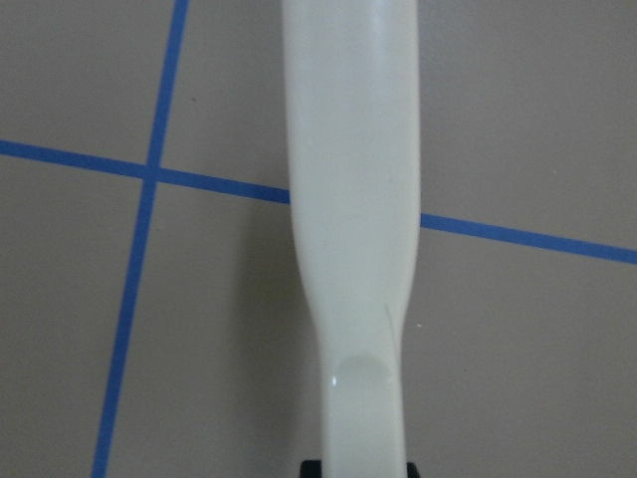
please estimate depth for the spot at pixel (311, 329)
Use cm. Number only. 32.9
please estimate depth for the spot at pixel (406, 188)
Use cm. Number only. 15.7
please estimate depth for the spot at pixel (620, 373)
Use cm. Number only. 33.5
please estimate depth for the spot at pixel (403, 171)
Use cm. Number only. 15.6
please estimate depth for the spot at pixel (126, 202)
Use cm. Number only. 32.6
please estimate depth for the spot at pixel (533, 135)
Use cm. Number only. 33.2
